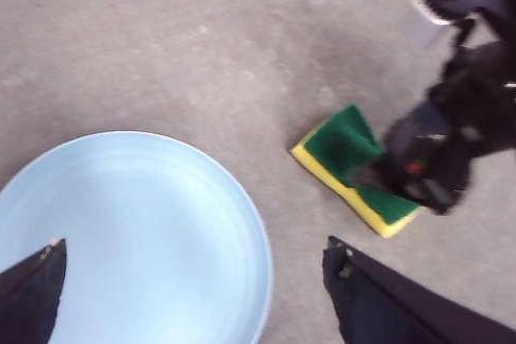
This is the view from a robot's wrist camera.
In this image, would the plate at (163, 312) be right or left of the sponge at (342, 144)? left
If the plate at (163, 312) is the reference, is the sponge at (342, 144) closer to the camera or farther away? farther
With respect to the picture, does the sponge at (342, 144) head down or up to reach the plate at (163, 312)? down
